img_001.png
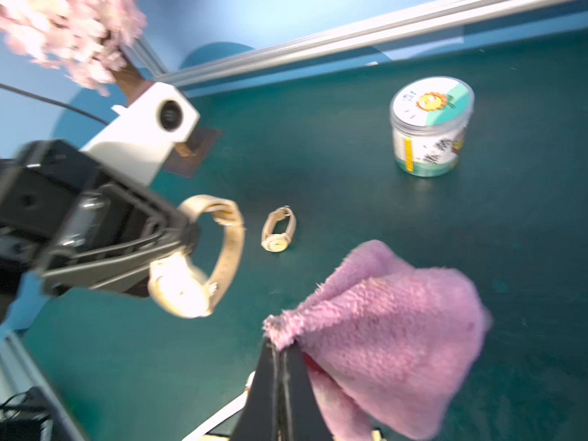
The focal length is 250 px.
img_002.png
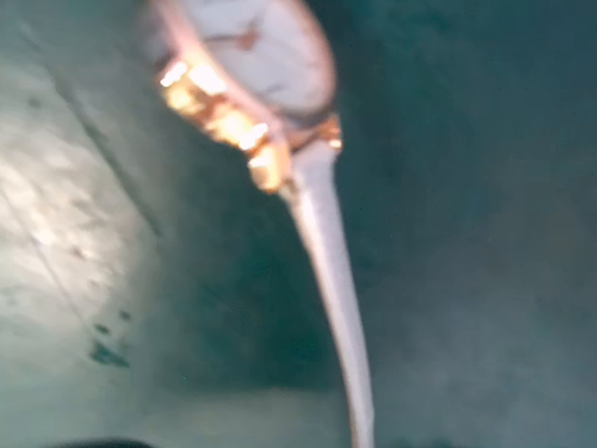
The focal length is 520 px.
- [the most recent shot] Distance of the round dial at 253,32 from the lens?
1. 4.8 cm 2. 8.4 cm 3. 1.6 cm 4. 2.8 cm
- 2. 8.4 cm
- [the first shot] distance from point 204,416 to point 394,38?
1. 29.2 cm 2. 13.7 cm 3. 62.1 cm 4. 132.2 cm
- 3. 62.1 cm
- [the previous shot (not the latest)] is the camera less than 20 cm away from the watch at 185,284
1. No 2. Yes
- 2. Yes
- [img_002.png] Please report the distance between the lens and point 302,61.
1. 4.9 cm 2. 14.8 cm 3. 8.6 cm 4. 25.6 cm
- 3. 8.6 cm
